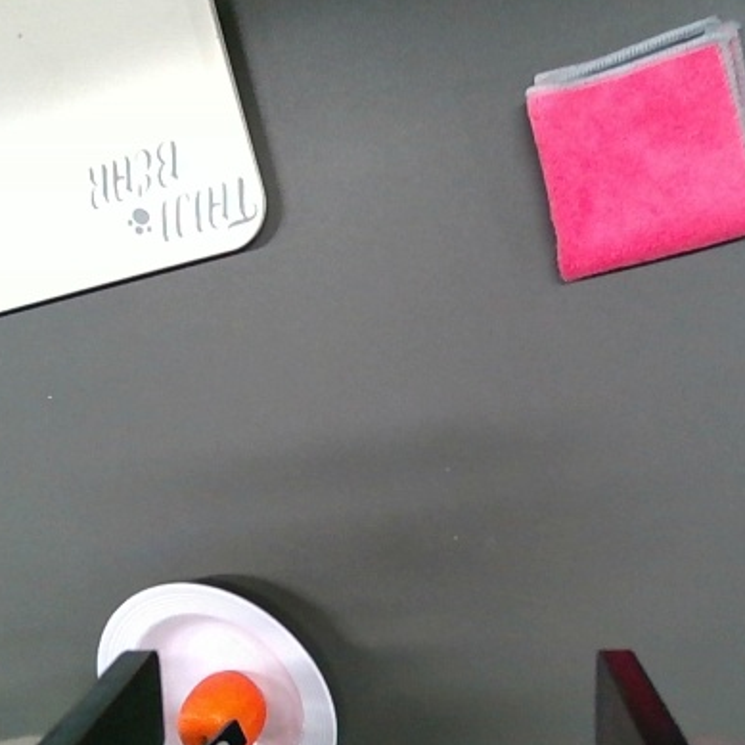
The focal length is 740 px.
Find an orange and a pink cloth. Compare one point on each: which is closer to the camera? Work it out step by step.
Orange: pixel (226, 698), depth ≈ 58.8 cm
Pink cloth: pixel (644, 129), depth ≈ 42.8 cm
Comparison: 42.8 < 58.8
Closer to the camera: pink cloth
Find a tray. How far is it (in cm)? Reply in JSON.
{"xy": [22, 115], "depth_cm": 55.0}
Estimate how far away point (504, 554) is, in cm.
53.5
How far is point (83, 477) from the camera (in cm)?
62.3
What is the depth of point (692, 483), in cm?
48.7
